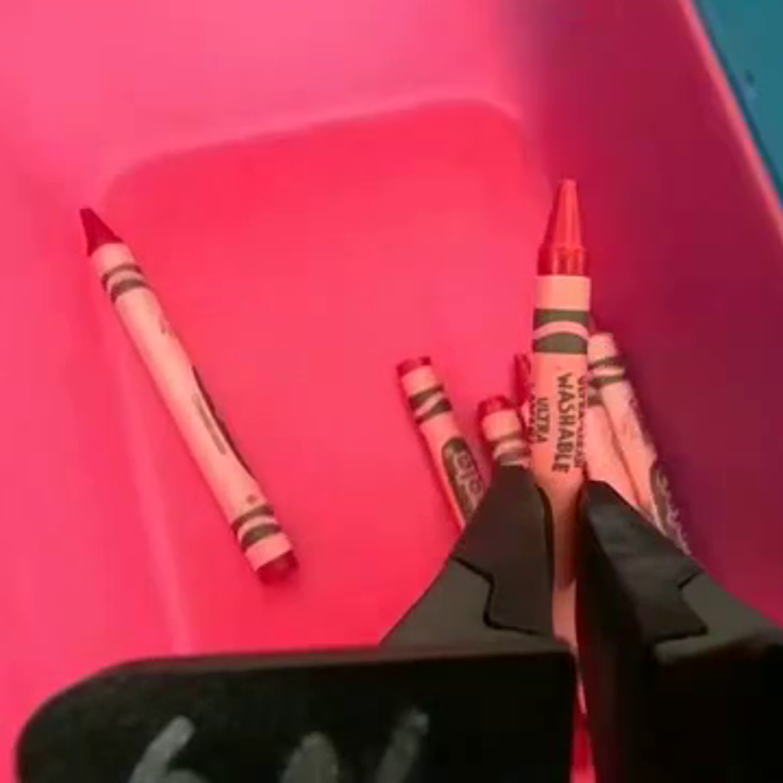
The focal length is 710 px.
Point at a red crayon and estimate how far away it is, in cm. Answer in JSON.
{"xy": [562, 270], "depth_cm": 10.0}
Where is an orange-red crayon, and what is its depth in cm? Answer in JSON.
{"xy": [262, 540], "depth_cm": 15.1}
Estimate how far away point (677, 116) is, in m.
0.138
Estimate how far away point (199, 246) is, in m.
0.178
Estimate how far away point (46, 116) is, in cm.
14.7
